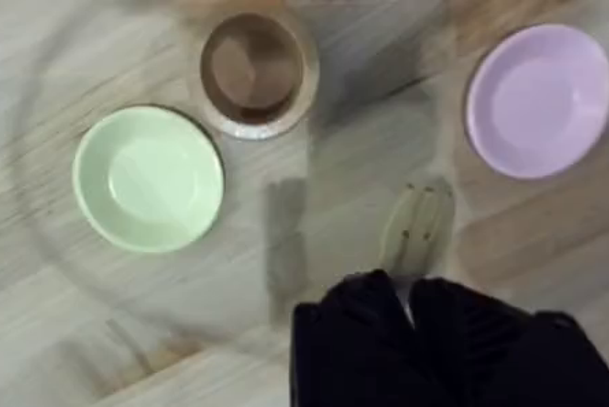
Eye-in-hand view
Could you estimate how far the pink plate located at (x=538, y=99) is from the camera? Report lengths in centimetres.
27 cm.

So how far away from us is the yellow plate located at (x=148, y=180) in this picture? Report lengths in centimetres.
28 cm.

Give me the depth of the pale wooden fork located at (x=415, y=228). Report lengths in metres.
0.19 m.

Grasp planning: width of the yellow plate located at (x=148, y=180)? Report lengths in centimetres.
8 cm.

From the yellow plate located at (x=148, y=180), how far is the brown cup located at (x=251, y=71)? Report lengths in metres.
0.08 m.

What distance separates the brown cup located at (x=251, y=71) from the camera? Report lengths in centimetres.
25 cm.

